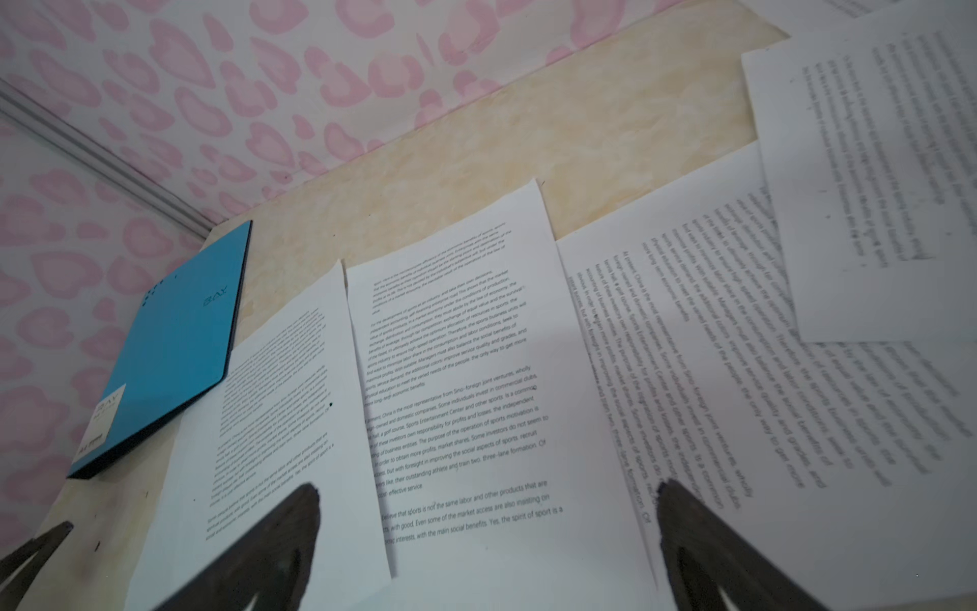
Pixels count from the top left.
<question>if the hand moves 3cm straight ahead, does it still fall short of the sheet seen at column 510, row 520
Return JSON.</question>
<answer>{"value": true}</answer>
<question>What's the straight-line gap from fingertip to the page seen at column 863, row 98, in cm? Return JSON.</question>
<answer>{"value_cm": 30}</answer>
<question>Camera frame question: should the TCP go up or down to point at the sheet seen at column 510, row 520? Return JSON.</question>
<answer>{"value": "down"}</answer>
